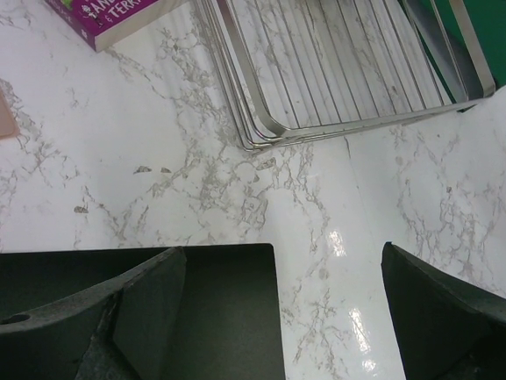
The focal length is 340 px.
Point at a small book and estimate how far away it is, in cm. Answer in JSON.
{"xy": [102, 22], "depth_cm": 30.4}
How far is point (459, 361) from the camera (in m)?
0.082
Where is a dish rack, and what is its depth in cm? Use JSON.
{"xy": [312, 69], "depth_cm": 42.9}
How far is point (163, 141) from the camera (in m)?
0.332
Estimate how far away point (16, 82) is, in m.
0.289
